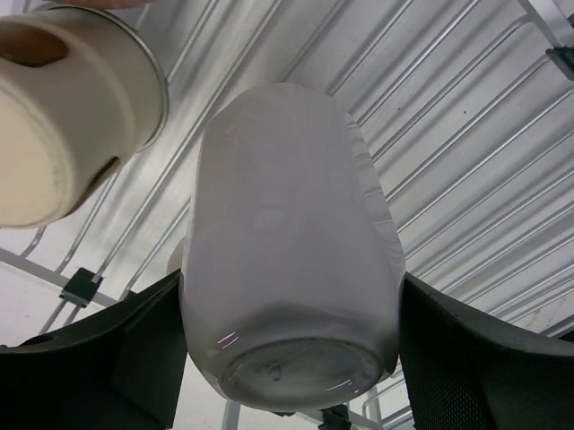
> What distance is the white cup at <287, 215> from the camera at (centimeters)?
The depth is 10.1 centimeters.
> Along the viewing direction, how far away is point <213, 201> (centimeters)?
The camera is 11.2 centimeters from point <213, 201>.
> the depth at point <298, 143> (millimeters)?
123 millimeters or so.
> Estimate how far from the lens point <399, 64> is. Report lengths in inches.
Roughly 8.5 inches from the viewpoint.
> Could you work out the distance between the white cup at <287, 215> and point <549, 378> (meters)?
Best guess: 0.068 meters.
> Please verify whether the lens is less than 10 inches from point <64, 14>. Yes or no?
yes
